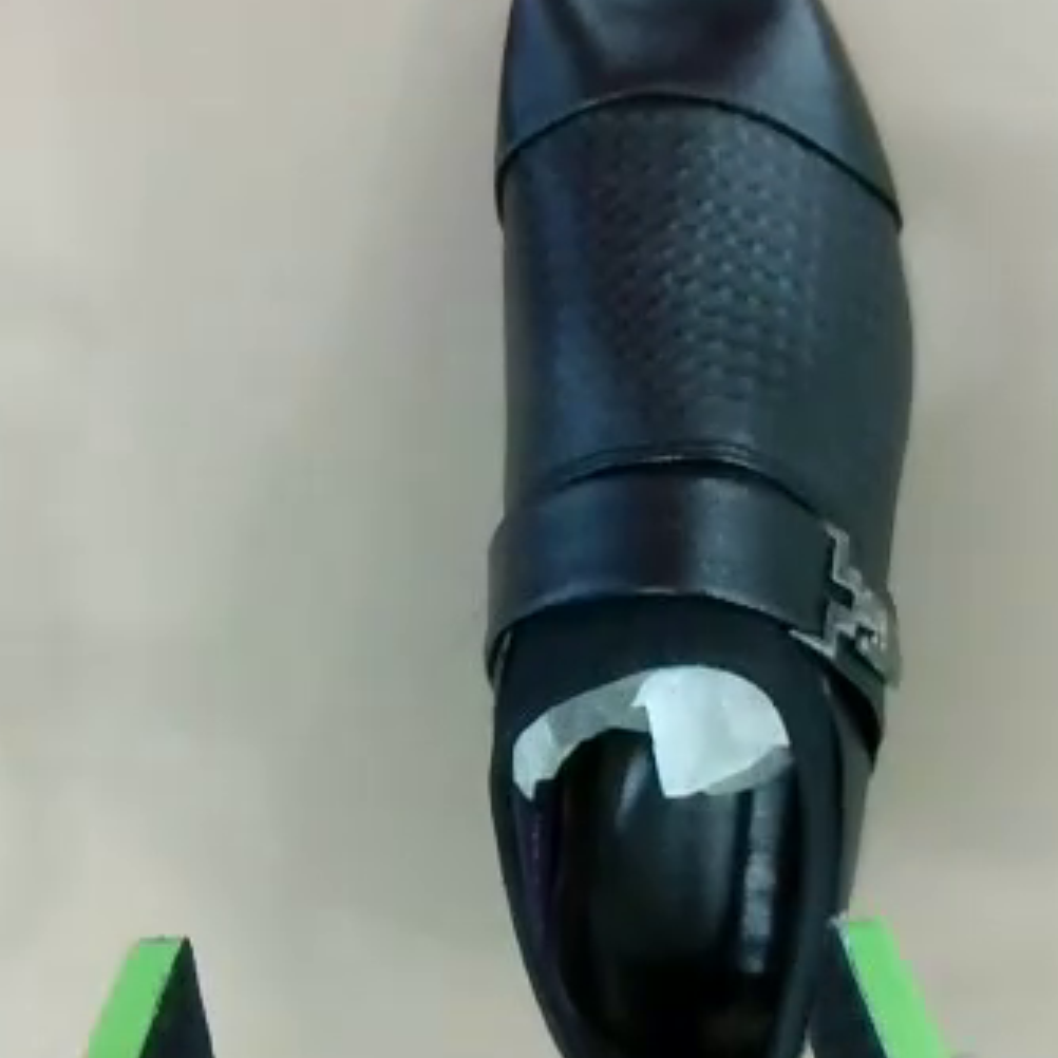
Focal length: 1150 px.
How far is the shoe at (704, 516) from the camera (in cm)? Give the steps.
Real span: about 7.4 cm
Edge pixels: (503, 512), (890, 520)
Span in the image = sqrt((890 - 503)^2 + (520 - 512)^2) = 387 px
Depth = focal length * real span / span in the image = 1150 * 7.4 / 387 = 22.0 cm
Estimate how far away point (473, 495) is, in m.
0.284
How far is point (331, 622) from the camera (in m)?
0.304
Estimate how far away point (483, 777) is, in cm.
30.6
